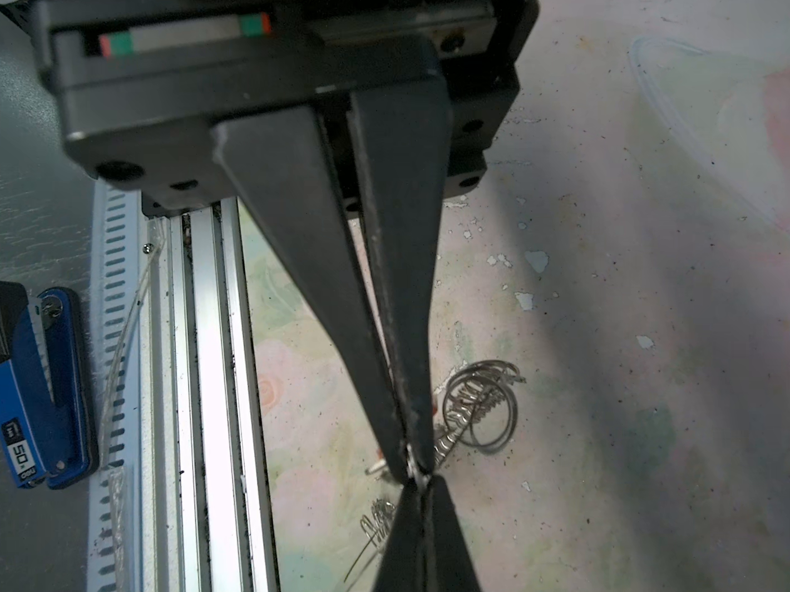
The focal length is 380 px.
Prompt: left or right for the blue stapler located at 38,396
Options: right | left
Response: left

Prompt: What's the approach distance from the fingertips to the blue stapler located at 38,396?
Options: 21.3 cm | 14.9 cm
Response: 14.9 cm

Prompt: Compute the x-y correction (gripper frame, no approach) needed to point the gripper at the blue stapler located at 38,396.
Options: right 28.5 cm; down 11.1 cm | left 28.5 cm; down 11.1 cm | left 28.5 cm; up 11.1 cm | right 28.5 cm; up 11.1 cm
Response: left 28.5 cm; down 11.1 cm

